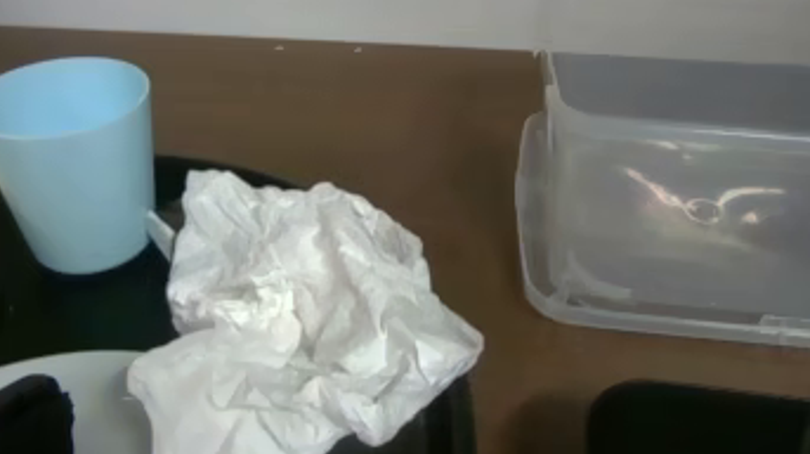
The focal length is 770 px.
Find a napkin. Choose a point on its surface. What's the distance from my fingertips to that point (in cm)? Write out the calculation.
Where the fingertips would meet: pixel (430, 418), depth ≈ 9.5 cm
Napkin: pixel (322, 348), depth ≈ 27.0 cm
Forward = object depth − fingertip depth = 27.0 − 9.5 = 17.5 cm
Right of the fingertips ≈ -3.9 cm
Down from the fingertips ≈ 4.0 cm
Total distance = √(forward² + right² + down²) = √(17.5² + (-3.9)² + 4.0²) = 18.4 cm
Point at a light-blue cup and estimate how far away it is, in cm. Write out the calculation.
Location: (57, 114)
Opposite edges: (55, 61), (65, 273)
Span in pixels = √((65 − 55)² + (273 − 61)²) = 212 px
Real span ≈ 10.2 cm
Distance from the camera = focal length × real span / span in pixels = 770 × 10.2 / 212 = 37.0 cm
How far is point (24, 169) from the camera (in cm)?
32.0
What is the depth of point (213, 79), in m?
0.564
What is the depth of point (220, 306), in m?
0.288
